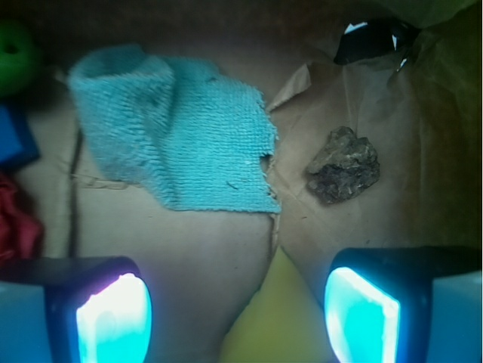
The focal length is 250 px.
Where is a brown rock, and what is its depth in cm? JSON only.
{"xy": [343, 165], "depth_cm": 11.8}
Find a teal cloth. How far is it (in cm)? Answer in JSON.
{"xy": [174, 129], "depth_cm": 13.1}
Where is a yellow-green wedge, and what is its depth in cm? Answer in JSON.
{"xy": [275, 322], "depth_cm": 10.3}
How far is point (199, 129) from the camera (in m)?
0.132
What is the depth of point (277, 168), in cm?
13.7
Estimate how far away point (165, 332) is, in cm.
12.5
